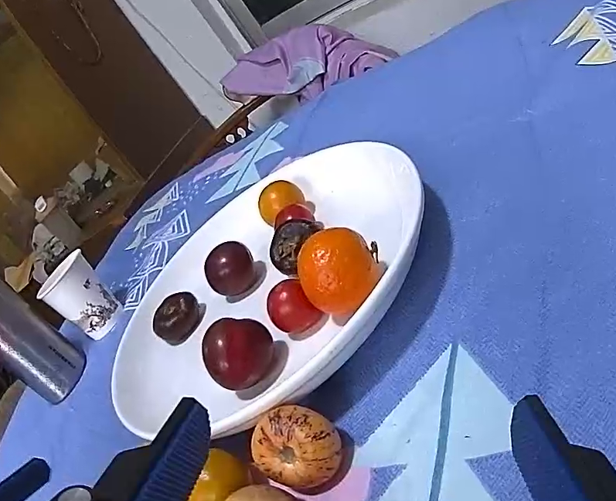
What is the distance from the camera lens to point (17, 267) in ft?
5.42

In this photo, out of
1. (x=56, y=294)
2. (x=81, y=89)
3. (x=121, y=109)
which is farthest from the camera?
(x=121, y=109)

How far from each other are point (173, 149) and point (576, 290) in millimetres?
1380

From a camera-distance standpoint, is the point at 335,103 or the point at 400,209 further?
the point at 335,103

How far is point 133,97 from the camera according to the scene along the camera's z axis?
133.5 centimetres

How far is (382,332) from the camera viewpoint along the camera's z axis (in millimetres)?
249

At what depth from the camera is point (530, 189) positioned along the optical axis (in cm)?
26.0

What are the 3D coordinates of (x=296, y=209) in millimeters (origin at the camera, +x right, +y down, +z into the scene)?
(-8, -30, 341)

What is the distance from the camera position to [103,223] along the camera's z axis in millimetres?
1270

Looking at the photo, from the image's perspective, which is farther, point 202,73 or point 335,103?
point 202,73

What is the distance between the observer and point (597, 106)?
0.28m

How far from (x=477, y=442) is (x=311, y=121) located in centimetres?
44.3

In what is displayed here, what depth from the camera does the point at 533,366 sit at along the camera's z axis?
0.18 metres

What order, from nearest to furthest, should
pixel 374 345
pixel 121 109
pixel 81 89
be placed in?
1. pixel 374 345
2. pixel 81 89
3. pixel 121 109

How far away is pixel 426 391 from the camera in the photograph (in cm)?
20.5

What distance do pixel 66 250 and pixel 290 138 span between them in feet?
3.72

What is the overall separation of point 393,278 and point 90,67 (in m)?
1.31

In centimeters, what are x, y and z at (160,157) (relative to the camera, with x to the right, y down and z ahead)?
(-45.1, -28.3, 138.2)

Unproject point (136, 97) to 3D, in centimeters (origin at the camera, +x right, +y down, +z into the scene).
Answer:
(-53.3, -47.0, 134.4)

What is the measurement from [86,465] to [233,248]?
0.22m

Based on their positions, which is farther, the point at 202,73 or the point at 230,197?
the point at 202,73

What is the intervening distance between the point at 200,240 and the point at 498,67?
0.32 meters

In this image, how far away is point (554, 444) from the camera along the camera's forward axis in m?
0.08
